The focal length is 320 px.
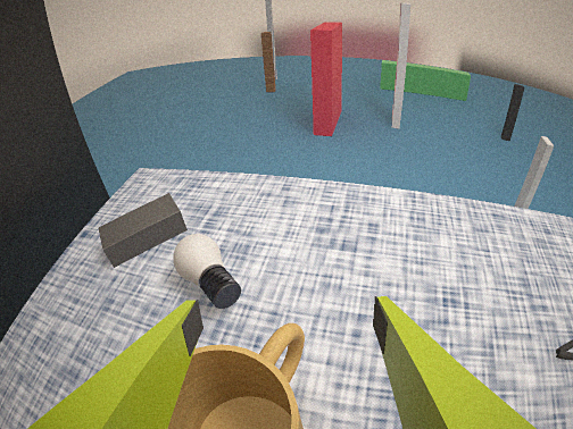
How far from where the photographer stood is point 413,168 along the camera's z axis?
180.2 centimetres

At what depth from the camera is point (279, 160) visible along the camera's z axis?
196.0 cm

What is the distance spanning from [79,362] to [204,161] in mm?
1914

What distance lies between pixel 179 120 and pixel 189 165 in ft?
2.878

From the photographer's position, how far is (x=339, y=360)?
0.693 feet

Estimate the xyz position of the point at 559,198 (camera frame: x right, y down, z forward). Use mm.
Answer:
(1703, -139, 1512)

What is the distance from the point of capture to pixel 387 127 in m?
2.243

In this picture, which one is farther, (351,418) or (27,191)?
(27,191)

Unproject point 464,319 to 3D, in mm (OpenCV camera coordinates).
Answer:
(143, 83, 222)

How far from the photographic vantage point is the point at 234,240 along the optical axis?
12.47 inches

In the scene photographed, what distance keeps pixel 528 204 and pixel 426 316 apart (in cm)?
136.1

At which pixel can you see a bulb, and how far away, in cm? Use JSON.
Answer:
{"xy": [206, 269], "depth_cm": 24.5}

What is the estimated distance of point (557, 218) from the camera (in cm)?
30.0

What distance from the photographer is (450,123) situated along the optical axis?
2304 mm

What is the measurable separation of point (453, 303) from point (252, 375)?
17.5cm

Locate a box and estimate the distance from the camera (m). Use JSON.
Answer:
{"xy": [141, 229], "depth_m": 0.299}

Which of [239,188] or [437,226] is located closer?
[437,226]

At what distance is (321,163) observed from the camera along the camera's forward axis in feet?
6.212

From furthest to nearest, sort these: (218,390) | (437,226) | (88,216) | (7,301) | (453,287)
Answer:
(88,216)
(7,301)
(437,226)
(453,287)
(218,390)

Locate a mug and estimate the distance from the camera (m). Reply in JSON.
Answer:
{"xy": [237, 421], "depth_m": 0.178}
